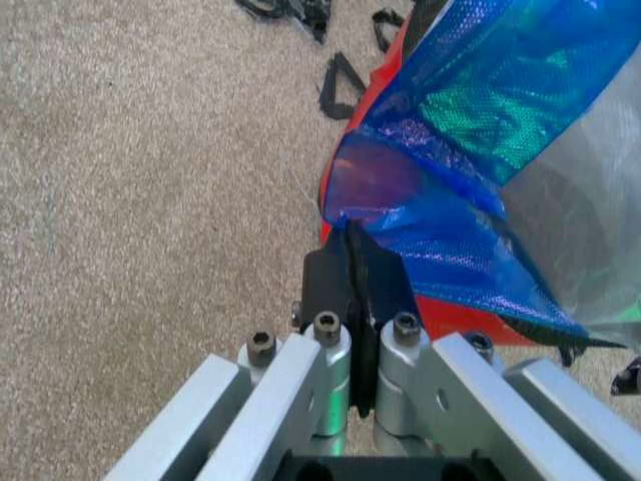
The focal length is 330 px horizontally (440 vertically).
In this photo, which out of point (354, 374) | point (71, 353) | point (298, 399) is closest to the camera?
point (298, 399)

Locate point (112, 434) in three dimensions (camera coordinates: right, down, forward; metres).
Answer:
(-0.146, 0.101, 0.226)

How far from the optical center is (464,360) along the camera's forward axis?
7.3 centimetres

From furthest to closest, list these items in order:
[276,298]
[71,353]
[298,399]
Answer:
[276,298] > [71,353] > [298,399]

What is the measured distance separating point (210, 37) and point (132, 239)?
171mm

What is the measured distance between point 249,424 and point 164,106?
0.288 m

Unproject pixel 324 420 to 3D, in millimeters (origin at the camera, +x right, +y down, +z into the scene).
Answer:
(1, 38, 92)

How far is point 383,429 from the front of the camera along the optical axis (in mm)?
96

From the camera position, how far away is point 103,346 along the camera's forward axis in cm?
23.5

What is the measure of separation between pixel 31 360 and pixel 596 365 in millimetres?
610

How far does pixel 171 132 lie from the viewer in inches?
11.38

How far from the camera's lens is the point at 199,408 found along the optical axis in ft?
0.221

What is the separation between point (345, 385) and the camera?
9.1 cm

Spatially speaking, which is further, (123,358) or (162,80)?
(162,80)

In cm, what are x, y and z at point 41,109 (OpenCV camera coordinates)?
(-22.1, -7.9, 25.4)

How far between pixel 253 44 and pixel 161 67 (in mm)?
94

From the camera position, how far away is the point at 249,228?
0.977 feet

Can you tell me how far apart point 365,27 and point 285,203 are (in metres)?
0.215

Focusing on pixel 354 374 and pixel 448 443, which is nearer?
pixel 448 443

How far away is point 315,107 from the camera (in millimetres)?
353

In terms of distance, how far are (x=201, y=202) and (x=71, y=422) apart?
0.495 feet

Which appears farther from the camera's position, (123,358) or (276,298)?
(276,298)

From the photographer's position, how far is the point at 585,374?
42.1 cm
